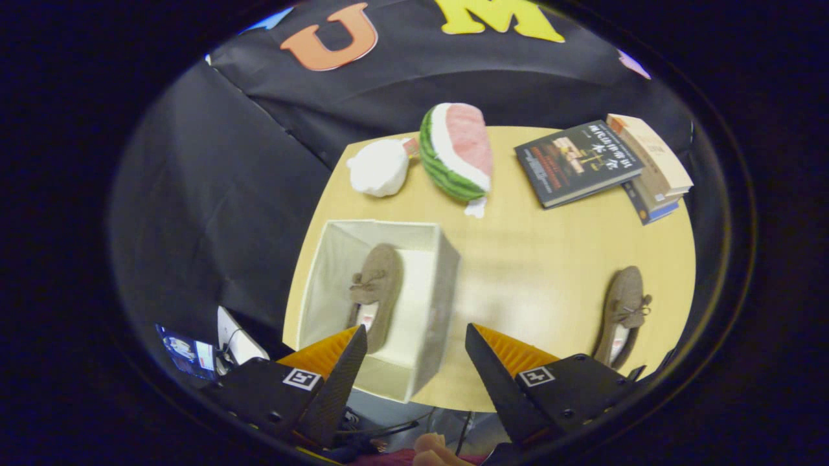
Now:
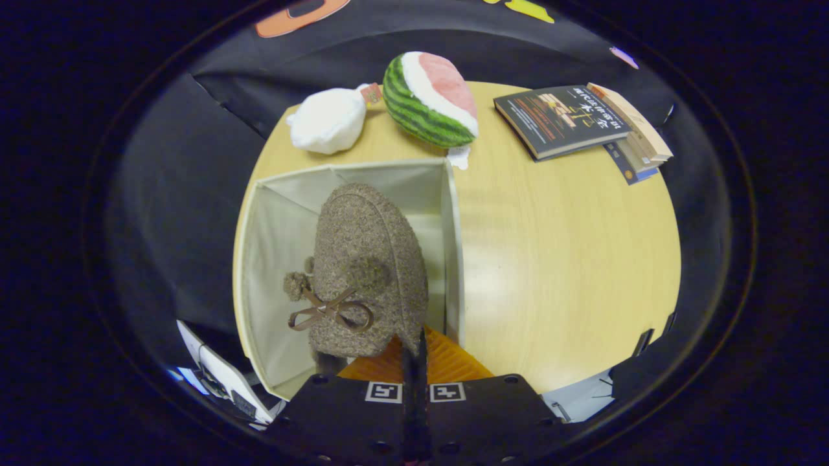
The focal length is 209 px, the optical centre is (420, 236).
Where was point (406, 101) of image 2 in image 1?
[432, 161]
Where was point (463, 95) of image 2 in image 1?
[478, 153]
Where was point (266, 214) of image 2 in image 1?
[330, 243]
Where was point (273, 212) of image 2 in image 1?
[336, 241]
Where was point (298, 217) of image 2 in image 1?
[353, 244]
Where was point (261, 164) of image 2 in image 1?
[327, 196]
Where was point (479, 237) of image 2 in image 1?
[482, 273]
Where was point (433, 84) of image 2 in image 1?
[453, 145]
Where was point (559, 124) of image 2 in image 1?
[567, 171]
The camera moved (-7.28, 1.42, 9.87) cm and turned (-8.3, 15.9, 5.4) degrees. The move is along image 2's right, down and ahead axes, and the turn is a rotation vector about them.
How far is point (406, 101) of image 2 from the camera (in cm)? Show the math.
Match in image 1: (432, 161)
Lens distortion: too large to triangulate
Depth by eye ≈ 23.7 cm
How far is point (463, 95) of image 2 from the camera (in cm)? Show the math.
Match in image 1: (478, 153)
Lens distortion: too large to triangulate
Depth by eye ≈ 24.0 cm
